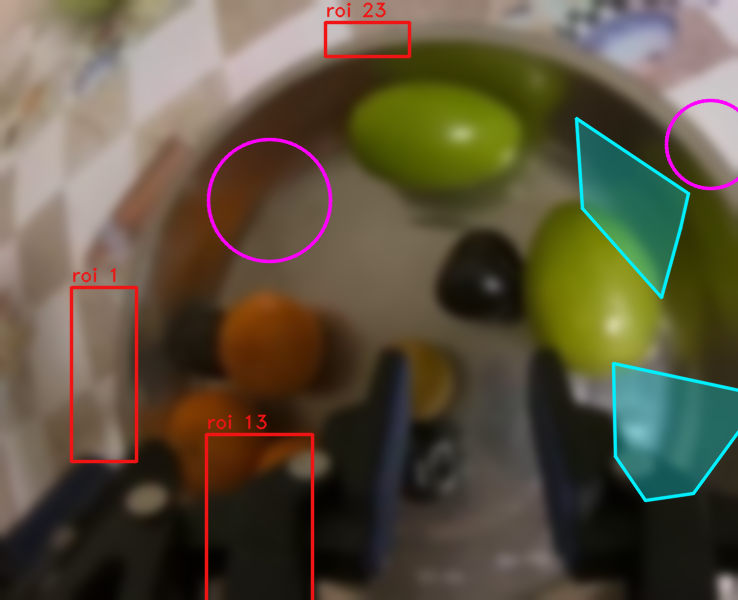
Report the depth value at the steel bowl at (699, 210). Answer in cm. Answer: approximately 13.1 cm
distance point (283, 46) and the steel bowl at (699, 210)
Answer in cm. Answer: approximately 19.5 cm
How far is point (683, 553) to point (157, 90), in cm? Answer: approximately 30.2 cm
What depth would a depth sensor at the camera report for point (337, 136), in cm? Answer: approximately 20.1 cm
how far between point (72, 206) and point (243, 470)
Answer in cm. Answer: approximately 20.1 cm
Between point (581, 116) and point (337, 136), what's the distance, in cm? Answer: approximately 9.4 cm
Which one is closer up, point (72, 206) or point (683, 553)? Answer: point (683, 553)
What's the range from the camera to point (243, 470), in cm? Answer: approximately 18.4 cm
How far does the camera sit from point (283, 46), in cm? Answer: approximately 23.1 cm
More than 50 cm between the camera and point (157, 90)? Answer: no
